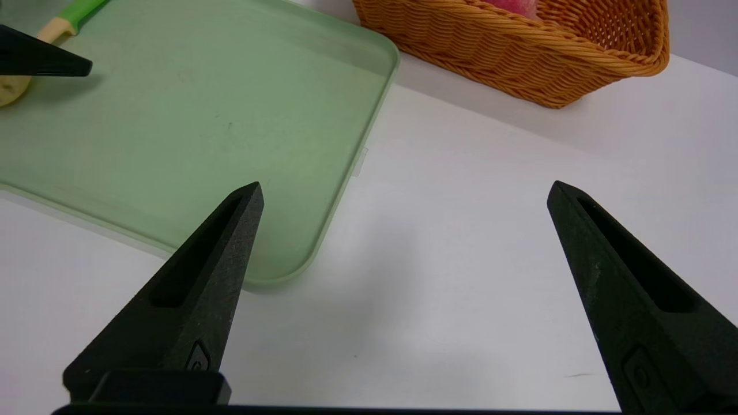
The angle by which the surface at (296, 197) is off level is 0 deg.
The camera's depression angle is 61 deg.
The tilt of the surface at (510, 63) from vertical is 21 deg.
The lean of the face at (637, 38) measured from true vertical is 17 deg.
